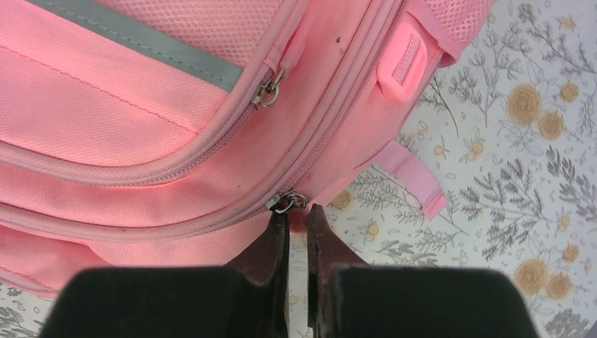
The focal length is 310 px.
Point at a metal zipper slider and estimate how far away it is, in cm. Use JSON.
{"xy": [280, 203], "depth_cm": 12.5}
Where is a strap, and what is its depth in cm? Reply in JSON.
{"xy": [396, 160], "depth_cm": 27.9}
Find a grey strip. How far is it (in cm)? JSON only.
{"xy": [92, 15], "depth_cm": 9.8}
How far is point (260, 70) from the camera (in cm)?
10.5
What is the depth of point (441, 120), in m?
0.285
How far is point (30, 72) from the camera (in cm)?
10.2
